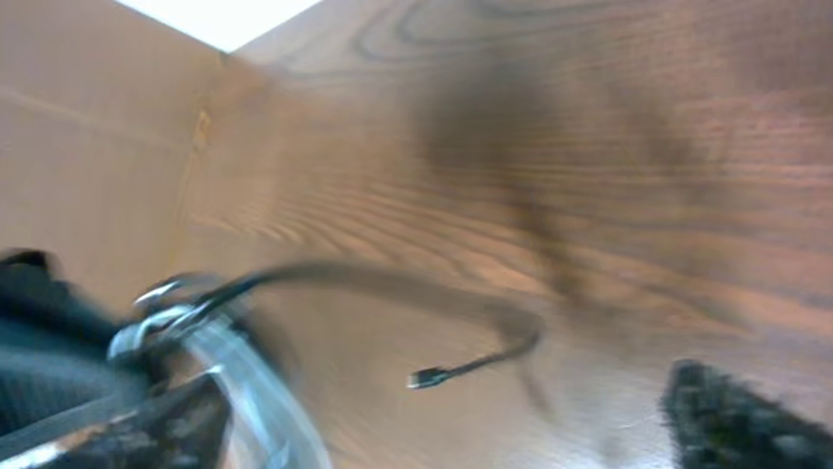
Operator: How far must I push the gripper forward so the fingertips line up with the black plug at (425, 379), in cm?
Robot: 22.0 cm
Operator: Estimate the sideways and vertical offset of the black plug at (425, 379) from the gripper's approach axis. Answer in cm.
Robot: 0.9 cm to the left and 17.5 cm down
